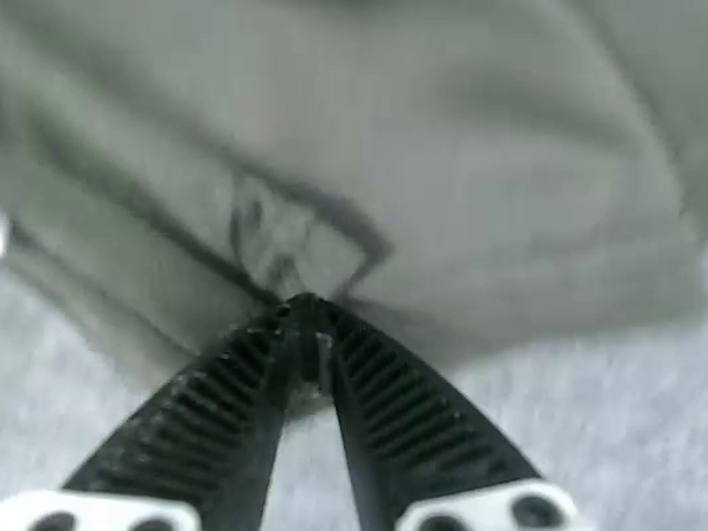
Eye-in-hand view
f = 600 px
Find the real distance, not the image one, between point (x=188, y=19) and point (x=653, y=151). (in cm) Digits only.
9.8
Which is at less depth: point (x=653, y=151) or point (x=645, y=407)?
point (x=653, y=151)
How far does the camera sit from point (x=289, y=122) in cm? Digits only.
12.6
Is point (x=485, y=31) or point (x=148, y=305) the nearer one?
point (x=485, y=31)
